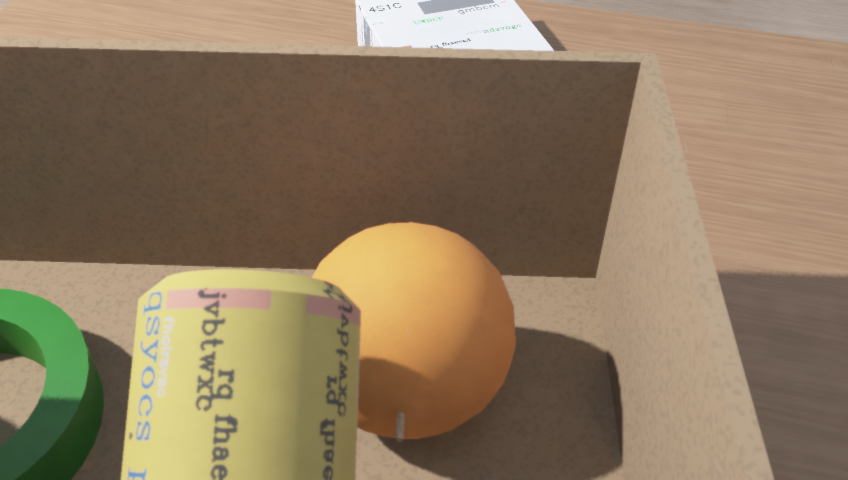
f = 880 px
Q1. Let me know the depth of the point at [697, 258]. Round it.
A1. 25 cm

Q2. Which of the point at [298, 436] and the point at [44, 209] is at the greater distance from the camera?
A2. The point at [44, 209]

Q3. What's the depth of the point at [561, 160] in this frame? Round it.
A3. 36 cm

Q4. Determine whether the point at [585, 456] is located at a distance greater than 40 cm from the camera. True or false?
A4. False

